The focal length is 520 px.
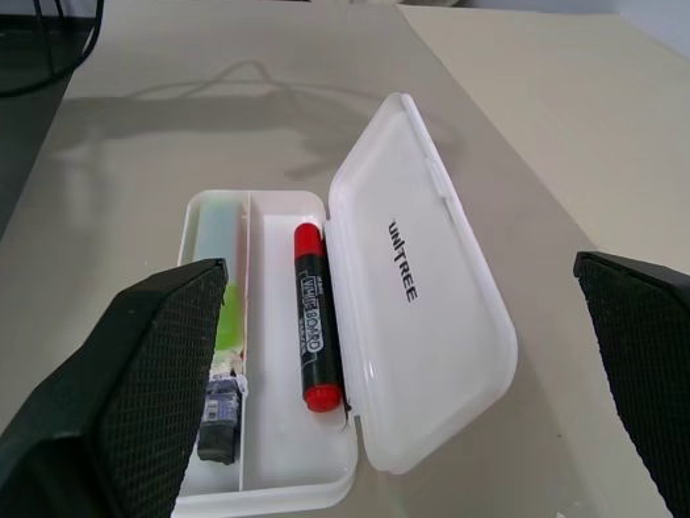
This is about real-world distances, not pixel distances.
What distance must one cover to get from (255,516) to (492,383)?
0.113 metres

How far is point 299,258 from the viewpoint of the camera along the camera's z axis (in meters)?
0.299

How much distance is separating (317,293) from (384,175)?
0.077 m

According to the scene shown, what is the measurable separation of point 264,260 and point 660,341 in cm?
26.0

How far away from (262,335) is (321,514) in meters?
0.096

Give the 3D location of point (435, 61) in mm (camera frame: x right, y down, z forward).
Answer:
(107, -236, 603)

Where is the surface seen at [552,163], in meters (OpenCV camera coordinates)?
(0.182, -0.084, 0.446)

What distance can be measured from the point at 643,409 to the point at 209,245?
264 millimetres

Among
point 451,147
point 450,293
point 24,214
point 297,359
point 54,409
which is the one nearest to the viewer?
point 54,409

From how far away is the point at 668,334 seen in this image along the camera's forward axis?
7.2 centimetres

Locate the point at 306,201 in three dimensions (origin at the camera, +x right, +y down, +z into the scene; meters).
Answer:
(-0.025, -0.038, 0.343)

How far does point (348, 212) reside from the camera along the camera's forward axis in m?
0.320

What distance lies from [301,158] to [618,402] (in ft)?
1.160

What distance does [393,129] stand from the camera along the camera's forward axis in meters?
0.299

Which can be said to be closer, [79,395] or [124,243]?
[79,395]

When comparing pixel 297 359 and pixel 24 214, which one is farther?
pixel 24 214

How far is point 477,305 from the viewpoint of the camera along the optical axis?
0.185 meters

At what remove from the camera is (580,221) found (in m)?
0.385

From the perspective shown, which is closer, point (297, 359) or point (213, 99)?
point (297, 359)

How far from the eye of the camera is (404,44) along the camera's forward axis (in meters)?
0.636

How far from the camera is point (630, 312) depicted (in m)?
0.082

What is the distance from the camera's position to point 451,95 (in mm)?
532

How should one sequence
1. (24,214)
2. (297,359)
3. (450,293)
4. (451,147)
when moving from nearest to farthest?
(450,293)
(297,359)
(24,214)
(451,147)
